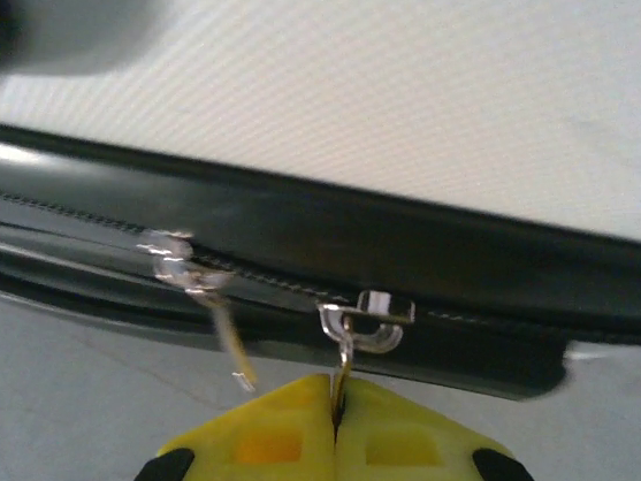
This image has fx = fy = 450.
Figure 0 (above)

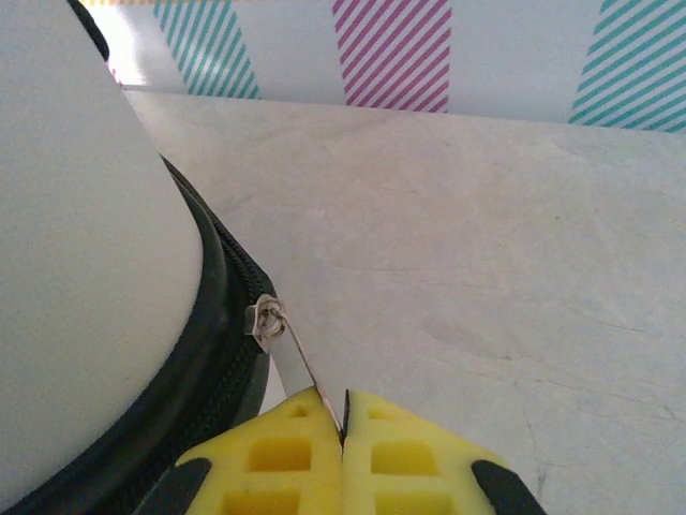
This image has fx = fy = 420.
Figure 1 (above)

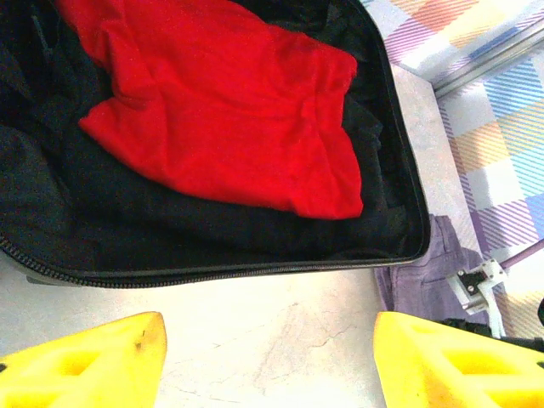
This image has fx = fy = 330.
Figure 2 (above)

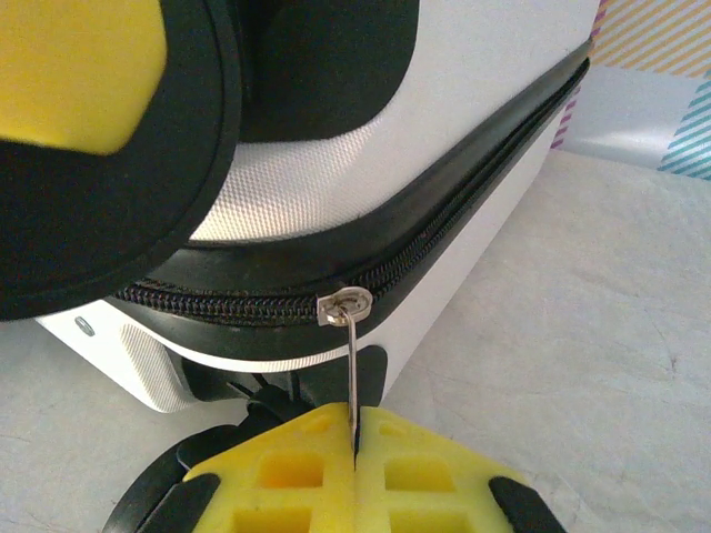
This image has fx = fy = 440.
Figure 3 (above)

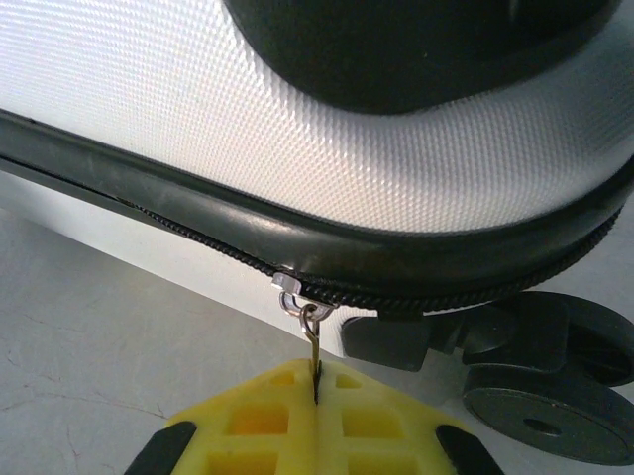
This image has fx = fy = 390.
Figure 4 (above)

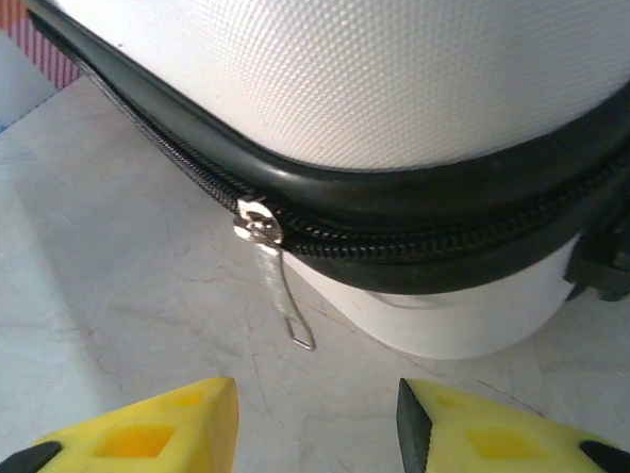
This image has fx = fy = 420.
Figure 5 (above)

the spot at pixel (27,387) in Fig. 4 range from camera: 7.6 in
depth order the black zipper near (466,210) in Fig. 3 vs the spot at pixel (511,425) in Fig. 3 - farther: the spot at pixel (511,425) in Fig. 3
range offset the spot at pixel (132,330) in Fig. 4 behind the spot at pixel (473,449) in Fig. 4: 5.9 in
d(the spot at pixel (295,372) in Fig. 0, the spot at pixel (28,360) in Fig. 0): 4.1 in
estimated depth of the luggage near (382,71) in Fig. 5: 2.4 in
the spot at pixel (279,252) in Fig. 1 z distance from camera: 10.2 in
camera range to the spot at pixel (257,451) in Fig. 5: 6.7 in
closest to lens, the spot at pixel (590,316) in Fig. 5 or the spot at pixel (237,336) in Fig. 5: the spot at pixel (590,316) in Fig. 5
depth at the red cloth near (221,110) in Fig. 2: 11.0 in
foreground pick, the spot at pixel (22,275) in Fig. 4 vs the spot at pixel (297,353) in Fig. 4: the spot at pixel (297,353) in Fig. 4
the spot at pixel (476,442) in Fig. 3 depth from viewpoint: 8.1 in
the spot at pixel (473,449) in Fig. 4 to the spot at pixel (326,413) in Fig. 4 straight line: 0.9 in
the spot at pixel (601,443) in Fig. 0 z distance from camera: 5.7 in
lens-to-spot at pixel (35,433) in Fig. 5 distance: 8.5 in
